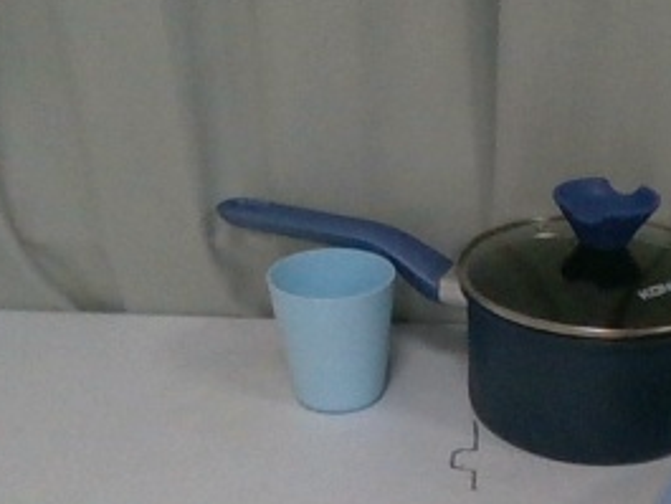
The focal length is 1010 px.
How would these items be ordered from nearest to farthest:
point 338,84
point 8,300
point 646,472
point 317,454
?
point 646,472 → point 317,454 → point 338,84 → point 8,300

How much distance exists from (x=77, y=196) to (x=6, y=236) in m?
0.063

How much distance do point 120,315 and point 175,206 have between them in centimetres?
11.7

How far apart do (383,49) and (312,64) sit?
0.142ft

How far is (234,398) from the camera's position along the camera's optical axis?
0.649m

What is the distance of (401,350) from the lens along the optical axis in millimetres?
695

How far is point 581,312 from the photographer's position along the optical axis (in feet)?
1.743

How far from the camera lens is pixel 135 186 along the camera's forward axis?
0.693 metres

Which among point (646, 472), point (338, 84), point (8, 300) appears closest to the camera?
point (646, 472)

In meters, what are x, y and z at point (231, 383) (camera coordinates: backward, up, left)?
(-0.667, -0.086, 0.066)

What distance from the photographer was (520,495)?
53.2cm

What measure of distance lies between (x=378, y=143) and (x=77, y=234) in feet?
0.730

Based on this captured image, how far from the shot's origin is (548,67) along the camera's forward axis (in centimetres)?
61.5

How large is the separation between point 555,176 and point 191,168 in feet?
0.765

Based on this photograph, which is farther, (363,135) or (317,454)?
(363,135)

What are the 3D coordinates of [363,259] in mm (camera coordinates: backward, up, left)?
(-636, -5, -18)

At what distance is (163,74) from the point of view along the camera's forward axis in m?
0.653

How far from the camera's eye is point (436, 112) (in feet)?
2.107

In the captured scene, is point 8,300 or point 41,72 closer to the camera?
point 41,72

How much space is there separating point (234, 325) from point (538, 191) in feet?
0.792

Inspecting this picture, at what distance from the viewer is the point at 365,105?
0.645 metres

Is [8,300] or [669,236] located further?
[8,300]

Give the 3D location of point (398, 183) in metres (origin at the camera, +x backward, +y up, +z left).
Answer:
(-0.666, 0.043, -0.042)
